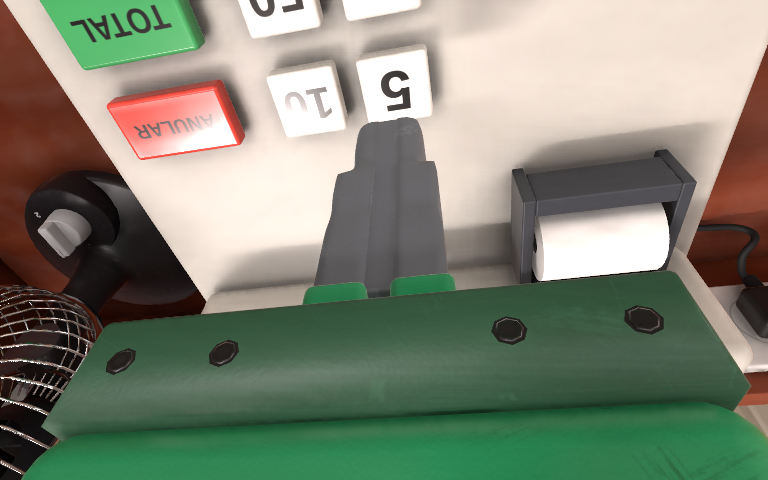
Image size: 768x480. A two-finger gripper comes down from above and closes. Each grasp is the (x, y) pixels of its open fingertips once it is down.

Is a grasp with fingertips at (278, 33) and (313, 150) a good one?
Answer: Yes

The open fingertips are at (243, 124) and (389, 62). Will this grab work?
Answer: No

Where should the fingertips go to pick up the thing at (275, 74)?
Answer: [[271, 8], [345, 163]]

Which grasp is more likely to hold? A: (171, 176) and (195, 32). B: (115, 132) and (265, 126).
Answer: B

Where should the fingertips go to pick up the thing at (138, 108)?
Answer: [[127, 148], [246, 81]]

